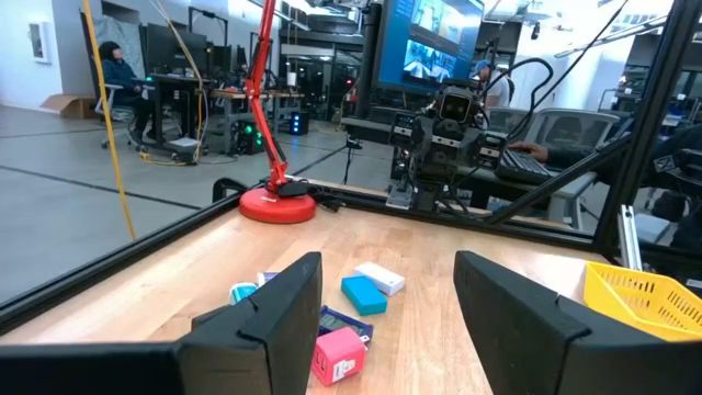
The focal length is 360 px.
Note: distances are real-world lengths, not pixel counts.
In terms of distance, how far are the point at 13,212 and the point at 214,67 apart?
2.52m

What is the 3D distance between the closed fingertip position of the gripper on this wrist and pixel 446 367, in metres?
0.29

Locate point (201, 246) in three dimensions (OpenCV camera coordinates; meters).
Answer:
(-0.226, 0.067, 0.524)

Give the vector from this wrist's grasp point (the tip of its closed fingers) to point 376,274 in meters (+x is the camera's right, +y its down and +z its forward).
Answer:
(0.021, 0.082, 0.378)

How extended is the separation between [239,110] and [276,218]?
4.13 m

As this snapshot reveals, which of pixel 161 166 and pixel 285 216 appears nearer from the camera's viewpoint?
pixel 285 216

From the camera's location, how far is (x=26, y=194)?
2.56 metres

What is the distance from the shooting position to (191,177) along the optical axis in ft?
11.12

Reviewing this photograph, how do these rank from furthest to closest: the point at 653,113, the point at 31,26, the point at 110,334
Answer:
the point at 31,26
the point at 653,113
the point at 110,334

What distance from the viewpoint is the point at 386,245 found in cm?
61.4

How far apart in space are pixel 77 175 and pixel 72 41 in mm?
3226

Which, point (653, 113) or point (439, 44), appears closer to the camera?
point (653, 113)

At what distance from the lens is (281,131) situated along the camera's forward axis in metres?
4.81

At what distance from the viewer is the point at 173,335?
1.132 feet

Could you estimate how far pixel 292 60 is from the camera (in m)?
4.91

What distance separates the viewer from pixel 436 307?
0.45 m

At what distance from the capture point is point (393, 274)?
0.49 meters

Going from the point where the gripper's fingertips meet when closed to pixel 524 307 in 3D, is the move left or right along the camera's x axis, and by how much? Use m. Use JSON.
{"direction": "right", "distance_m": 0.023}

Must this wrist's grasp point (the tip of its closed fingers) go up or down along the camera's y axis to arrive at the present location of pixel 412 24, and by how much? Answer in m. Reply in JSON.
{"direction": "up", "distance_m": 0.610}

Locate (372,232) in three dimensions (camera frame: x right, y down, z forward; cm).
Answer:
(3.4, 5.7, 66.1)

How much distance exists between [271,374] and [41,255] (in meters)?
2.42

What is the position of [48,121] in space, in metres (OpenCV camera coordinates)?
(-4.319, -1.131, 4.971)

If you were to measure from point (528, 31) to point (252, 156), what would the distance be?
3.77 metres

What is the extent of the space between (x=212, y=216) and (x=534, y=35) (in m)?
4.78

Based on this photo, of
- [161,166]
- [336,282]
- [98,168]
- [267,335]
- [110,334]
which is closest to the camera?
[267,335]

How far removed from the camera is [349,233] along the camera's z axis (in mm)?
647

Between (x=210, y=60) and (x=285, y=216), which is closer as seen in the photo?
(x=285, y=216)
